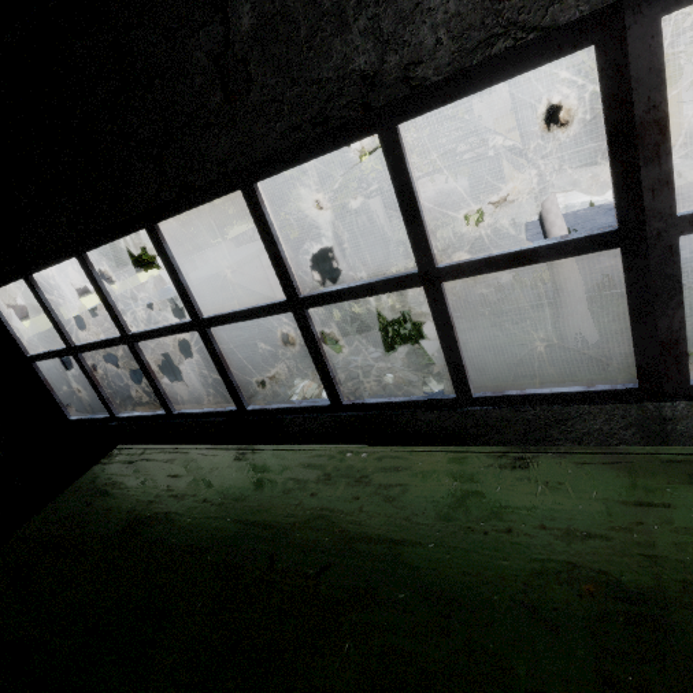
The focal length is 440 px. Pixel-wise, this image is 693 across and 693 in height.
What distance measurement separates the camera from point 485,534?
2.22 metres

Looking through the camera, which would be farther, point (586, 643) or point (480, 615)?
point (480, 615)

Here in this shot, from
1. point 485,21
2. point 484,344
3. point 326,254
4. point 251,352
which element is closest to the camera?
point 485,21

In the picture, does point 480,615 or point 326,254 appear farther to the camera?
point 326,254

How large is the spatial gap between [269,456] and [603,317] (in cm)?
898

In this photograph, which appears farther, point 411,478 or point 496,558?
point 411,478

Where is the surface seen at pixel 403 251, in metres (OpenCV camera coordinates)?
(2.53, -4.35, 19.89)

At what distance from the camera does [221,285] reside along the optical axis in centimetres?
1185

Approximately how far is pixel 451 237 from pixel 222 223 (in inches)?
406

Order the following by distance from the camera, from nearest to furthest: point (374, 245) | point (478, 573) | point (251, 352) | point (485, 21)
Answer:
point (478, 573)
point (485, 21)
point (251, 352)
point (374, 245)

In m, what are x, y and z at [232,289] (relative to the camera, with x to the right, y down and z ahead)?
(-3.25, -1.61, 12.20)

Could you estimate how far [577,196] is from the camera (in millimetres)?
19605

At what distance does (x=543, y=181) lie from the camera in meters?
7.94

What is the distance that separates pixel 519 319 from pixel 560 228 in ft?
9.58

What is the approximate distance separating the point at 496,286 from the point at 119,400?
11.6m

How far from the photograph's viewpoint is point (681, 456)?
2.25 metres

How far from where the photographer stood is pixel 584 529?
208 cm

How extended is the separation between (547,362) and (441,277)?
20.7ft

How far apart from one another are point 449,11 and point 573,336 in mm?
7838

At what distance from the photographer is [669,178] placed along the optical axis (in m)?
2.56

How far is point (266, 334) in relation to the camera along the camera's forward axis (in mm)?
13261

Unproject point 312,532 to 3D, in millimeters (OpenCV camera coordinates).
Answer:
(-206, 1097, 2628)

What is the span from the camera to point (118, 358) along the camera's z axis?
12935 millimetres
